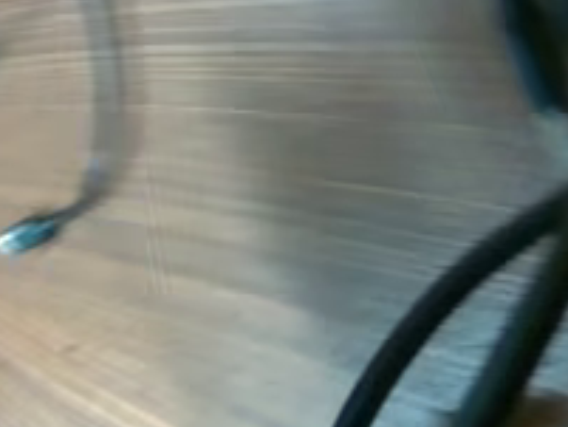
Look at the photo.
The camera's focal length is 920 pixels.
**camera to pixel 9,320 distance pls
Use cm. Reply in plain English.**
The depth of pixel 9,320 is 36.3 centimeters.

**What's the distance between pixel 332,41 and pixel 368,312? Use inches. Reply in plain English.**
A string stretched from pixel 332,41 to pixel 368,312 would measure 2.4 inches.

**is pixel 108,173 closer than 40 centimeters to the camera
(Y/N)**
Y

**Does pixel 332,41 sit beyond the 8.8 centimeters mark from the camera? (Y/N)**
Y

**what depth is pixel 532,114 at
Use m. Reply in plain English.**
The range from the camera to pixel 532,114 is 0.166 meters.

